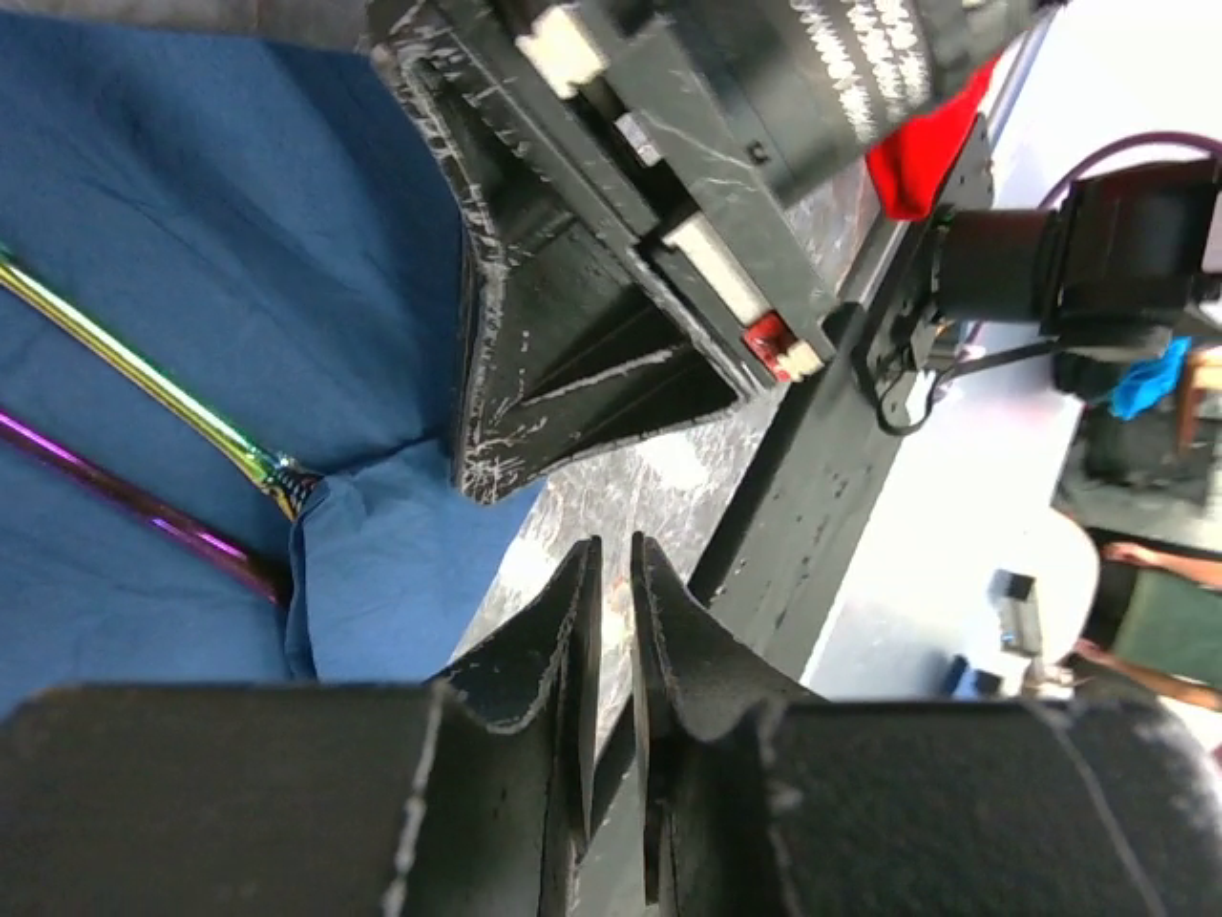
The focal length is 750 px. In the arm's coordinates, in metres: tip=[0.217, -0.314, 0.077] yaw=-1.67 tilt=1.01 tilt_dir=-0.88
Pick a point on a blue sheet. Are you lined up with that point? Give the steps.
Blue sheet: pixel (235, 199)
Where the gripper would land, going straight down: (416, 492)
Gap right in the image ≈ -0.039 m
Gap up in the image ≈ 0.069 m
Image right, in the arm's axes = (cos(yaw), sin(yaw)) = (cos(-1.67), sin(-1.67)) = (-0.099, -0.995)
Image up, in the arm's axes = (-sin(yaw), cos(yaw)) = (0.995, -0.099)
Move = gap right · image right + gap up · image up = -0.039 · (-0.099, -0.995) + 0.069 · (0.995, -0.099) = (0.073, 0.032) m
New position = tip + move = (0.217, -0.314) + (0.073, 0.032) = (0.290, -0.282) m
Length of the move = √(0.073² + 0.032²) = 0.080 m
Lined up (within 0.02 m)? 0.080 ≥ 0.02, so no
